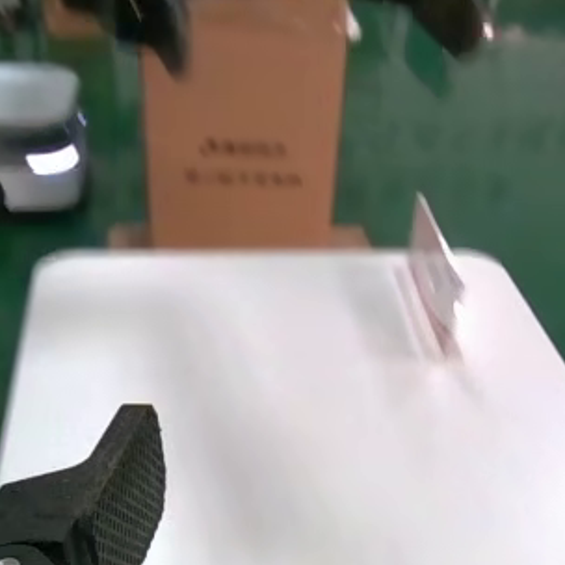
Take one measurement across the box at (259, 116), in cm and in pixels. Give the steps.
Real size ≈ 34.8 cm
Opposite edges: (144, 116), (341, 116)
Size in pixels = 341 − 144 = 197 px
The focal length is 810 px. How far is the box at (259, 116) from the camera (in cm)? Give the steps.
Depth = focal length × real size ÷ size in pixels = 810 × 34.8 ÷ 197 = 143.1 cm
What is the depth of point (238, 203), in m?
1.538
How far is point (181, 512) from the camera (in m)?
0.670
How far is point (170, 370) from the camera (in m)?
0.799
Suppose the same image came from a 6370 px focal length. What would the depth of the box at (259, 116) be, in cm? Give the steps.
Depth = focal length × real size ÷ size in pixels = 6370 × 34.8 ÷ 197 = 1125.3 cm
